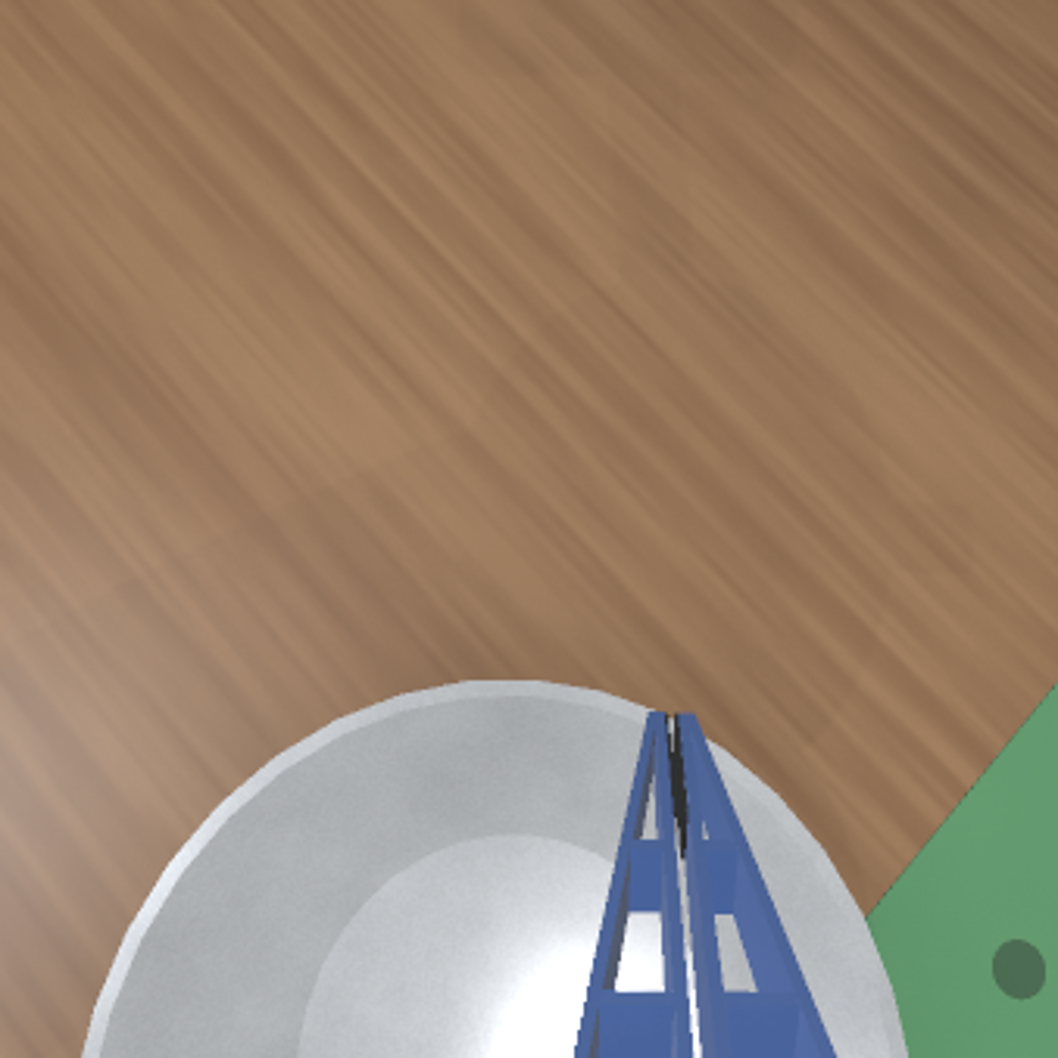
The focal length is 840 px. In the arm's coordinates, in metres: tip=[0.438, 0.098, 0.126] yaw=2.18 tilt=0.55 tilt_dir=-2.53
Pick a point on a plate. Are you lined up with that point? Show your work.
Plate: at (429, 1012)
Going straight down, the gripper lands at: (653, 696)
Gap right in the picture ≈ -0.044 m
Gap up in the picture ≈ -0.060 m
Picture right, in the arm's axes = (cos(yaw), sin(yaw)) = (cos(2.18), sin(2.18)) = (-0.572, 0.820)
Picture up, in the arm's axes = (-sin(yaw), cos(yaw)) = (-0.820, -0.572)
Move = gap right · picture right + gap up · picture up = -0.044 · (-0.572, 0.820) + (-0.060) · (-0.820, -0.572) = (0.074, -0.002) m
New position = tip + move = (0.438, 0.098) + (0.074, -0.002) = (0.512, 0.096) m
Length of the move = √(0.074² + (-0.002)²) = 0.074 m
Lined up (within 0.02 m)? 0.074 ≥ 0.02, so no
